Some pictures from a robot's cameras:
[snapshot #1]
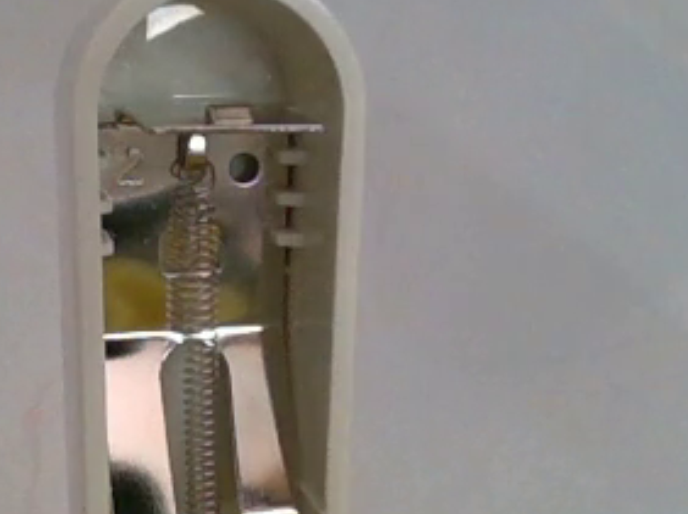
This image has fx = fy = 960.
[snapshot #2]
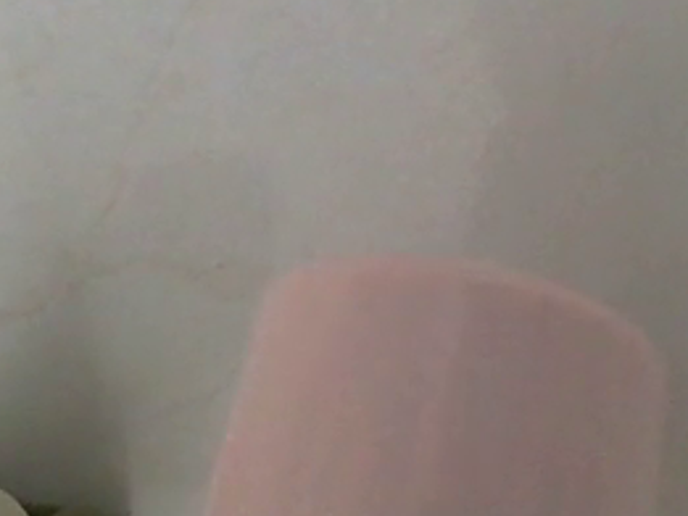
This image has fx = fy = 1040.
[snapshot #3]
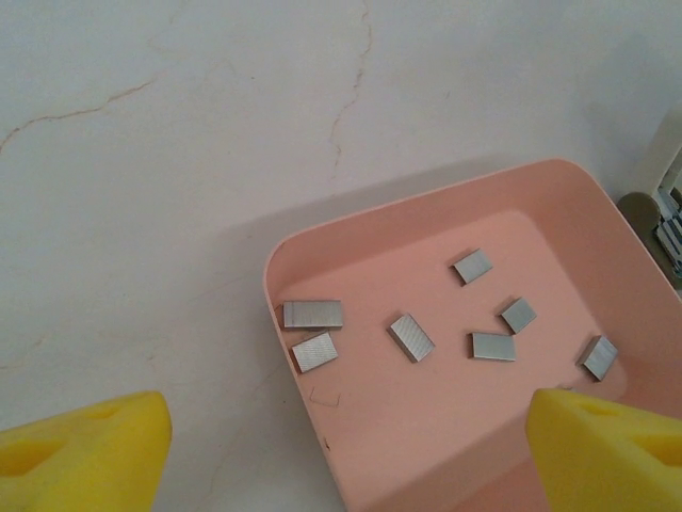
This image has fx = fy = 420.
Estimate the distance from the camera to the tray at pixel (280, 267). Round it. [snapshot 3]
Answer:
17 centimetres.
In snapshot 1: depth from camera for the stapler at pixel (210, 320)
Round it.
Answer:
8 centimetres.
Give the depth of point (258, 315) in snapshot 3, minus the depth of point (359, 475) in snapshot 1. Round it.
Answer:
-8 centimetres.
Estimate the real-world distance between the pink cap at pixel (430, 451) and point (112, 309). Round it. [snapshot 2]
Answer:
6 centimetres.
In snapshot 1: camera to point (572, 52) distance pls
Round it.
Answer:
39 centimetres.
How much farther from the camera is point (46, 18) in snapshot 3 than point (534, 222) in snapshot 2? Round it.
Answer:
12 centimetres.
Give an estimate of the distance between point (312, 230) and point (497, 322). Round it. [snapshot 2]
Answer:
4 centimetres.
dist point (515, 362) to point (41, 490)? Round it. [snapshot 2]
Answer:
7 centimetres.
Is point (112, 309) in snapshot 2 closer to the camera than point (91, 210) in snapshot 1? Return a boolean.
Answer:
False
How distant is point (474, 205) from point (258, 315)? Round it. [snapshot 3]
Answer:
12 centimetres.
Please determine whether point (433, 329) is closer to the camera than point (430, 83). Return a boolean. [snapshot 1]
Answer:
True
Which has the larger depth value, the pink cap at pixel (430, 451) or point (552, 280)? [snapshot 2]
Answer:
Point (552, 280).
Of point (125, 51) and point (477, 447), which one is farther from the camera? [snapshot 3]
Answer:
Point (125, 51).
